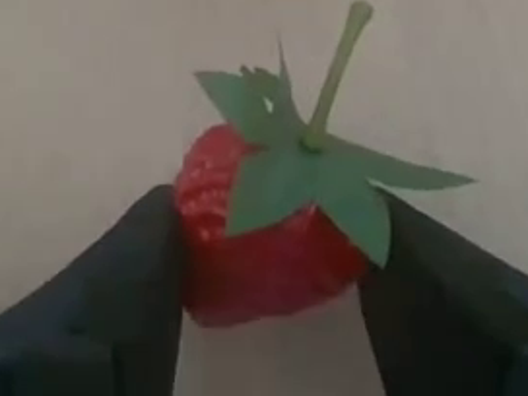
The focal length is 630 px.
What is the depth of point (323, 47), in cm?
12.5
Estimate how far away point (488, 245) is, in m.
0.111
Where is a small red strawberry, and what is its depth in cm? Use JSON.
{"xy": [280, 204], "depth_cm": 8.9}
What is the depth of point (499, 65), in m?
0.121
